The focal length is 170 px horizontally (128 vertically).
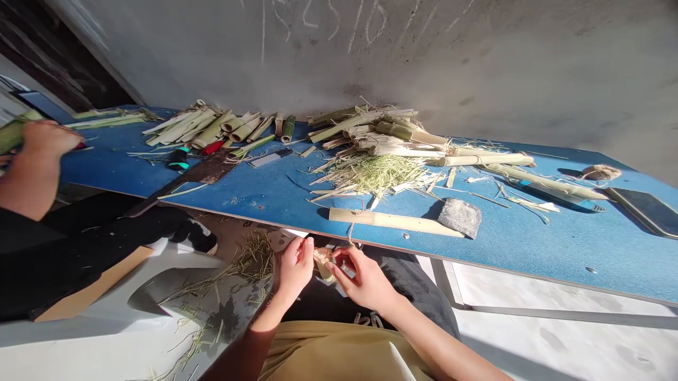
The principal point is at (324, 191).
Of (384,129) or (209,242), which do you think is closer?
(384,129)

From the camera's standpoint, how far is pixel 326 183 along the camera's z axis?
401 mm

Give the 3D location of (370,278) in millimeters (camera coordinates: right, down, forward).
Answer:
(74, 185, 267)

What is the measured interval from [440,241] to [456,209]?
4.21 inches

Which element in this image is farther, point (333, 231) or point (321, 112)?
point (321, 112)

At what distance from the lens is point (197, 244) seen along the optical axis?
0.909 metres

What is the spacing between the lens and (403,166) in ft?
1.490

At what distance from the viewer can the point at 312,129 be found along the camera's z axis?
65.1cm

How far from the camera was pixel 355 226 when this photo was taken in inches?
12.32

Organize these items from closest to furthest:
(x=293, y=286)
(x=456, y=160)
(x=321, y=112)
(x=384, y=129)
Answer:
(x=293, y=286) < (x=456, y=160) < (x=384, y=129) < (x=321, y=112)

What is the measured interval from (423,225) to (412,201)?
0.083 m

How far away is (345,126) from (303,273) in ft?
1.645

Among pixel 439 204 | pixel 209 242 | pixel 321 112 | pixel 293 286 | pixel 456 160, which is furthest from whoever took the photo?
pixel 209 242

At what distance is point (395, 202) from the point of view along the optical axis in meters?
0.366

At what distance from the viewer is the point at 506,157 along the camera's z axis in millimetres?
445

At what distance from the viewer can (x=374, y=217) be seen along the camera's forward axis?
0.315 metres

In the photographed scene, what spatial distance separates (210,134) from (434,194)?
65.5 centimetres

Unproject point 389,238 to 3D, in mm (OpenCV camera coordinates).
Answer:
(117, 112, 299)

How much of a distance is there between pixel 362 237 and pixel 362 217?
0.047 meters

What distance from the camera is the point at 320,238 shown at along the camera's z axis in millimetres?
533

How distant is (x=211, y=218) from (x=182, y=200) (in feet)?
3.615

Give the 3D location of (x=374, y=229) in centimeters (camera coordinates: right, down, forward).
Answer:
(9.5, 9.4, 31.2)

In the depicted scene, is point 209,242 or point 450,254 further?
point 209,242
